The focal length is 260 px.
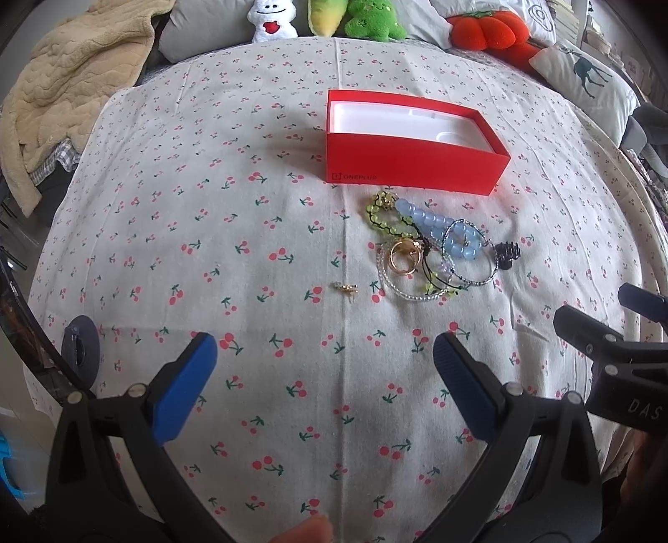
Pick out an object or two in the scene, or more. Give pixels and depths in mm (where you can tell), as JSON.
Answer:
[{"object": "clear beaded bracelet", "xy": [400, 287]}, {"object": "open red box", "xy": [413, 161], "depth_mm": 204}, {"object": "beige blanket", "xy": [62, 92]}, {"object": "cherry-print bedsheet", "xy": [208, 250], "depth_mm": 197}, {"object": "blue beaded bracelet", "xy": [442, 233]}, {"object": "small gold earring", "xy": [347, 287], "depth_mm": 181}]

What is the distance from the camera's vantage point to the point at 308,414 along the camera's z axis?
13.6 centimetres

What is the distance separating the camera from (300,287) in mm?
182

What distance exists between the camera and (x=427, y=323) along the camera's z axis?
16.6cm

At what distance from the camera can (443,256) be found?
194mm

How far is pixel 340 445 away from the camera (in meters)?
0.125

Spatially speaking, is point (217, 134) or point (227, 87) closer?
point (217, 134)

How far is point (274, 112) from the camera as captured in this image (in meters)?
0.293

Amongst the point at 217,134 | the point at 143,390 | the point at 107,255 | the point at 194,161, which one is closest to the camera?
the point at 143,390

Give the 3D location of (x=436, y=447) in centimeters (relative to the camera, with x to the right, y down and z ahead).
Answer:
(7.0, 11.4, 11.7)

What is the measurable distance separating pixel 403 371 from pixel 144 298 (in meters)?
0.209

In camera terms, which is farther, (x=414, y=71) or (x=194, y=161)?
(x=414, y=71)

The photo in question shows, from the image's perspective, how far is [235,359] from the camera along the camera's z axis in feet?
0.510

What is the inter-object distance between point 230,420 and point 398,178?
0.239 metres

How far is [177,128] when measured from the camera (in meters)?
0.307

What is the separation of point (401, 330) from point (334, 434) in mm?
82

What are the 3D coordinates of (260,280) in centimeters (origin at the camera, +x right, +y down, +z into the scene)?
(-4.6, 1.3, 18.6)

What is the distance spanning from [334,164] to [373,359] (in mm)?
162
